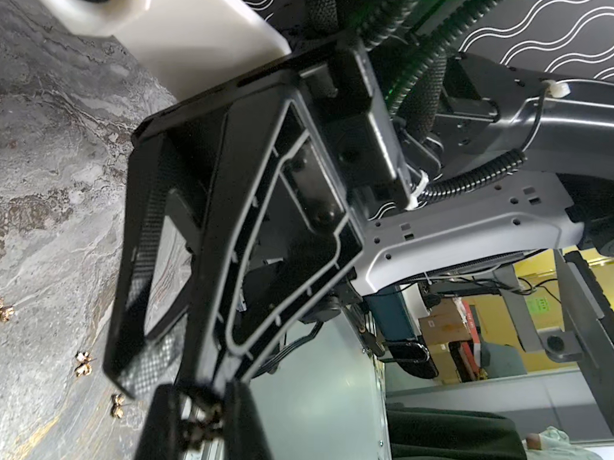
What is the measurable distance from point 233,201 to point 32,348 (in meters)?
0.212

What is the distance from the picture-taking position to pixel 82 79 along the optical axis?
1.126 feet

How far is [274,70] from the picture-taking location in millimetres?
135

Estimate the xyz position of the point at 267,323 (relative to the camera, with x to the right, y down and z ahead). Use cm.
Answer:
(-1.4, 2.8, 13.5)

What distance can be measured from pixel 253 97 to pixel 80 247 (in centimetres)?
23.9

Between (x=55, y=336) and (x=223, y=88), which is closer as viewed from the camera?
(x=223, y=88)

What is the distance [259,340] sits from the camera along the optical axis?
133 millimetres

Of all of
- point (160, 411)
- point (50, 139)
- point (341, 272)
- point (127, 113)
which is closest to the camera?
point (160, 411)

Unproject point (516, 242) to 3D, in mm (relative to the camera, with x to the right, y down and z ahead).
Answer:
(180, 7, 420)

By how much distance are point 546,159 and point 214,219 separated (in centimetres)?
25.5

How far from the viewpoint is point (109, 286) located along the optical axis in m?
0.310

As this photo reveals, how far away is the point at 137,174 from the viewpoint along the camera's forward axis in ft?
0.453

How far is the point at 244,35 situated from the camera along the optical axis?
127 millimetres

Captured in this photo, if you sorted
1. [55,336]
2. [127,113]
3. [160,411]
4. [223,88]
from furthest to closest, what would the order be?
[127,113], [55,336], [223,88], [160,411]

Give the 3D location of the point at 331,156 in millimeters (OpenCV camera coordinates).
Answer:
(8, -26, 150)

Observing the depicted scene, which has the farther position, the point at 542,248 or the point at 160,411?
the point at 542,248

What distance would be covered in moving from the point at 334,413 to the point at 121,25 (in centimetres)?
70.3

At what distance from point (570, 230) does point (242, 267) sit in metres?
0.373

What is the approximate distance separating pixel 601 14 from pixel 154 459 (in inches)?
29.97

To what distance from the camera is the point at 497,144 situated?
26.0 centimetres

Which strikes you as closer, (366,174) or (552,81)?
(366,174)

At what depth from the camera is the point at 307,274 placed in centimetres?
14.9

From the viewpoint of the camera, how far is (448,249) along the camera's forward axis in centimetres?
43.0
